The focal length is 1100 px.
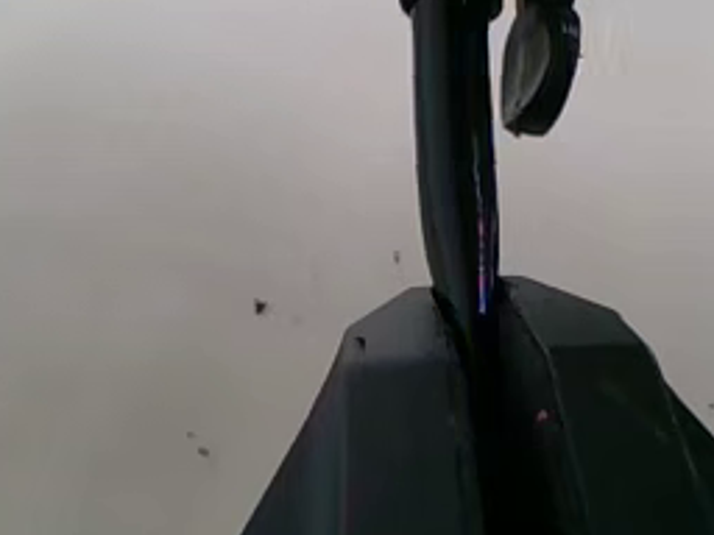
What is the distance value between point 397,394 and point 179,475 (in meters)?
0.117

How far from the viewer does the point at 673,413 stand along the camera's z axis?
0.233 feet

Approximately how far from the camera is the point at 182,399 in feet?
0.654

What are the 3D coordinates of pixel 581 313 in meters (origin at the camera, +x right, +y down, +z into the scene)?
(0.017, 0.003, 0.084)

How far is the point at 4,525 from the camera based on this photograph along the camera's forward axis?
0.170m

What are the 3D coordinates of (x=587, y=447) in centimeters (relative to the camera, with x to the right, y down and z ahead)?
(1.4, 1.1, 6.8)

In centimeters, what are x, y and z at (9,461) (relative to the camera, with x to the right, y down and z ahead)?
(-5.6, 3.1, 18.1)

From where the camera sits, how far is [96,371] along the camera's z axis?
0.201 m

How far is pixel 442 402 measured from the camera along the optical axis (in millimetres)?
74

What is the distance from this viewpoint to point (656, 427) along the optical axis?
7.0cm

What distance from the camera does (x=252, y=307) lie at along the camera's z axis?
0.730 feet

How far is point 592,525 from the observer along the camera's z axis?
63 millimetres

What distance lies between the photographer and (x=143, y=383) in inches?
7.91
